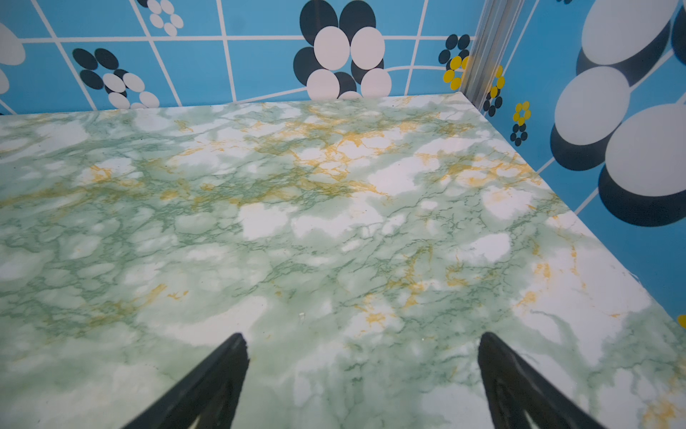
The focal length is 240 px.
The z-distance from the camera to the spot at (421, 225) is 0.221 m.
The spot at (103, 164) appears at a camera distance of 0.258 m.
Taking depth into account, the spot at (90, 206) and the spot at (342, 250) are 0.239 m apart.
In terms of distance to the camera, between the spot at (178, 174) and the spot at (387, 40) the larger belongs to the spot at (387, 40).
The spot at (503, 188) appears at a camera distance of 0.257 m.
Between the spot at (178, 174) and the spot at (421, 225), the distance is 0.255 m.
